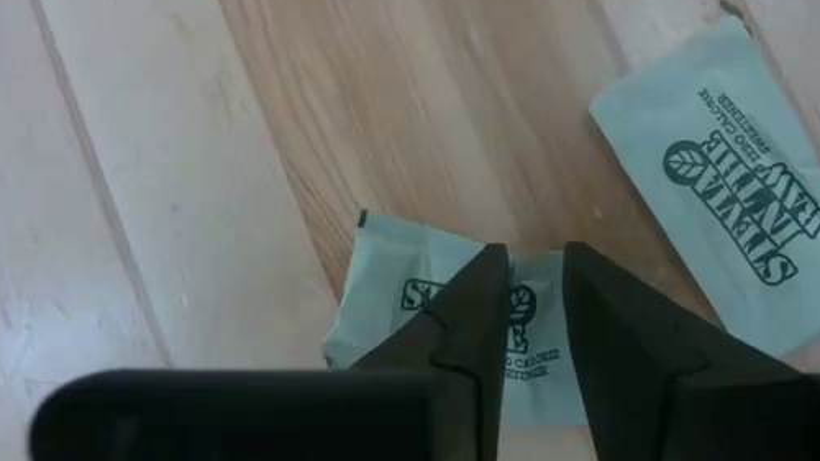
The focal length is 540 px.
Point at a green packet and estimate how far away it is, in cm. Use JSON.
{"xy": [697, 118], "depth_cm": 10.2}
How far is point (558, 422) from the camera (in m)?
0.104
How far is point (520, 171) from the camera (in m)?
0.112
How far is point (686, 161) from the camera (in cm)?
10.2
